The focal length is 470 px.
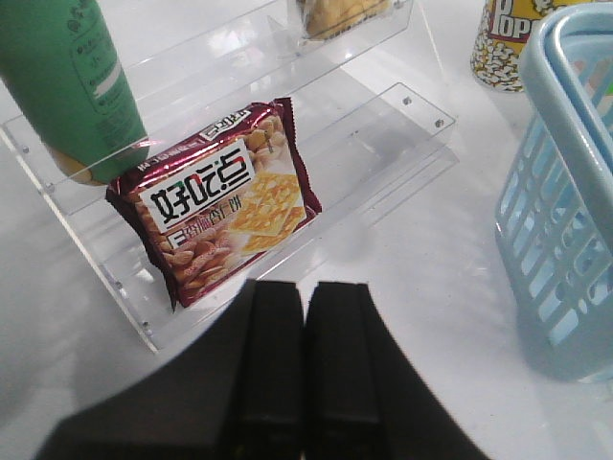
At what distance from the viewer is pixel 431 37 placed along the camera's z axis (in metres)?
0.602

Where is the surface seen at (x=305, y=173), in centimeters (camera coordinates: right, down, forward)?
(-0.2, -2.9, 39.0)

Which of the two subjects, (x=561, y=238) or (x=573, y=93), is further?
(x=561, y=238)

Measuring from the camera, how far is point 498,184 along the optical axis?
463 millimetres

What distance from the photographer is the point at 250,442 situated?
0.236 feet

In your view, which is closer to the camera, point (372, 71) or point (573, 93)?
point (573, 93)

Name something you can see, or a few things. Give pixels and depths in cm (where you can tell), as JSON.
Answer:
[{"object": "clear acrylic shelf", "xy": [383, 143]}, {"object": "golden packet", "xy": [341, 14]}, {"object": "shiny maroon-edged cracker bag", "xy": [219, 206], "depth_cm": 34.2}, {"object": "green tube", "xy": [72, 81], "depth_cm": 26.6}]

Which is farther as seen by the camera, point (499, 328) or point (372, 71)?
point (372, 71)

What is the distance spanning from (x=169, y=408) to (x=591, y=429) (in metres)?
0.370

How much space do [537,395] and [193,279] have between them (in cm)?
26.9

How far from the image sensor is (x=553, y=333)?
1.098 ft

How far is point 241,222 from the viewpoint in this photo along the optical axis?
0.362 m

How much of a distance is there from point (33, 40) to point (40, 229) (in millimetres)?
245

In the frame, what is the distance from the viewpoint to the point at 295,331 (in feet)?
0.305

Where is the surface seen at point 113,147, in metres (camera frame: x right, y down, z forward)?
(-0.128, -0.041, 0.313)

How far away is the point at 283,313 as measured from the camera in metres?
0.099

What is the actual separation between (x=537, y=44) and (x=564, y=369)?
22.5 cm

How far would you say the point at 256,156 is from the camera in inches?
13.53
